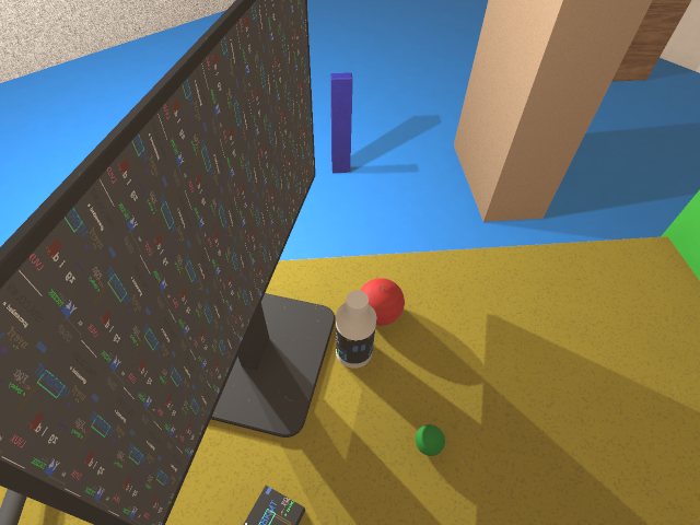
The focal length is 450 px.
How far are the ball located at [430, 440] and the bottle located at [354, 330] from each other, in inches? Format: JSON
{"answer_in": 6.8}

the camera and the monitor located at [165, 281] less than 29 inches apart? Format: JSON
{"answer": true}

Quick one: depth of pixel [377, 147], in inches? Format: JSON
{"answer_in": 89.0}

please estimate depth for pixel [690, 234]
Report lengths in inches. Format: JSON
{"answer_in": 32.7}

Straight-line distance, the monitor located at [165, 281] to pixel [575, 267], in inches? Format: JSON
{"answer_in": 28.9}

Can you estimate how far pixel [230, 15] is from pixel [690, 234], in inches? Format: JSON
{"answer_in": 34.2}

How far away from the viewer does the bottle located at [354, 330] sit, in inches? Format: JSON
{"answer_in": 24.2}

